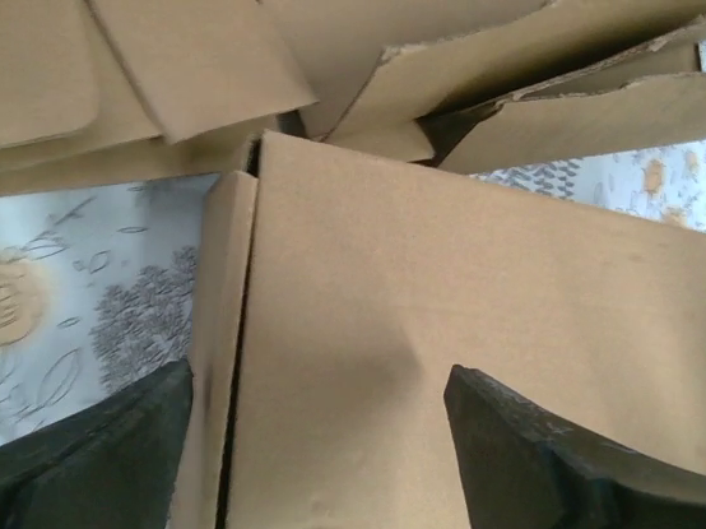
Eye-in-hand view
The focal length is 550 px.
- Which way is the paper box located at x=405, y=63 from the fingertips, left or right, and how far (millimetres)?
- 24 millimetres right, roughly.
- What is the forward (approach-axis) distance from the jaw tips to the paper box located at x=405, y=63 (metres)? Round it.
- The paper box located at x=405, y=63 is 0.07 metres ahead.
